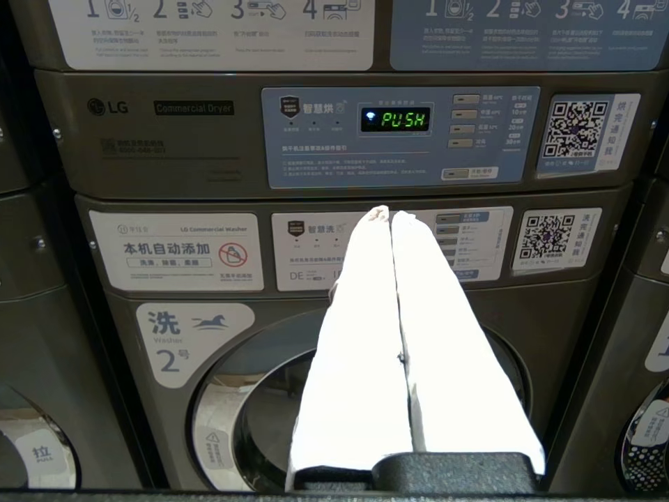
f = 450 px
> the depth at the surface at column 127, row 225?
Approximately 0.52 m
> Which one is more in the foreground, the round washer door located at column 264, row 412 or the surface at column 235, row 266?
The surface at column 235, row 266
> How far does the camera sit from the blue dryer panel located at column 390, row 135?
Approximately 0.47 m
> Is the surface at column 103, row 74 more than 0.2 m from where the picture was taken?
Yes
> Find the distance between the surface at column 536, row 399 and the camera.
Approximately 0.73 m
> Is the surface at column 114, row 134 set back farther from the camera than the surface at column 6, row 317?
No
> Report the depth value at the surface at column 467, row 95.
Approximately 0.46 m
